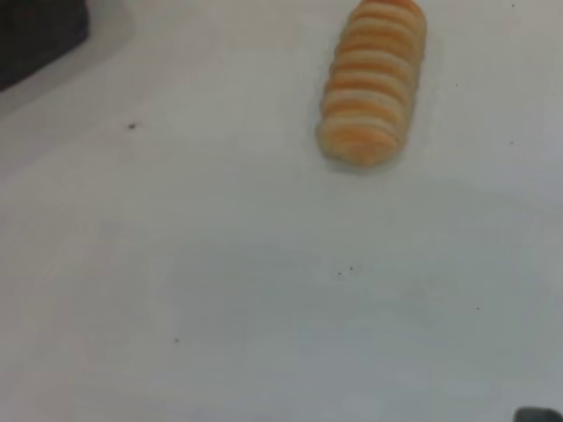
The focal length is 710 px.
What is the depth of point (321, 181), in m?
0.50
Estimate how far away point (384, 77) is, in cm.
49.1
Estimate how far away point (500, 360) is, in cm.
44.4
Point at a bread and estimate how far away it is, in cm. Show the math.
Pixel: (368, 102)
Endpoints: (329, 70), (416, 89)
Apparent size = √((416 − 329)² + (89 − 70)²) = 89 px
Physical size ≈ 6.3 cm
Depth = focal length × physical size / apparent size = 710 × 6.3 / 89 = 50.3 cm
